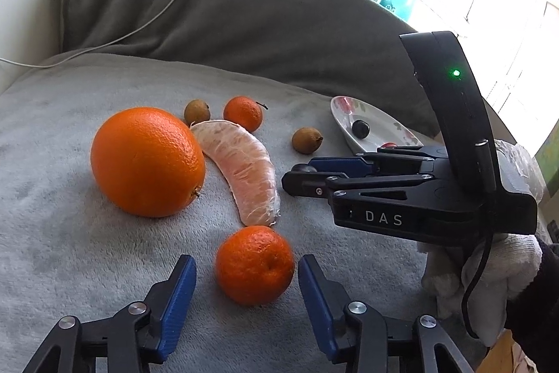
1. So which is further, the plate at x=385, y=129 or the peeled citrus segment at x=237, y=152?
The plate.
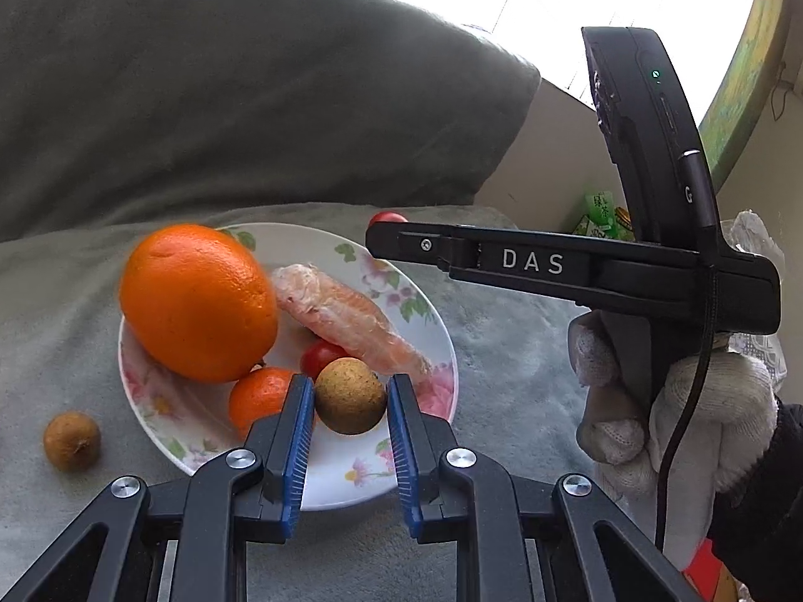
2. So which is further, the flowered plate at x=182, y=414 or the small brown fruit at x=349, y=394?
The flowered plate.
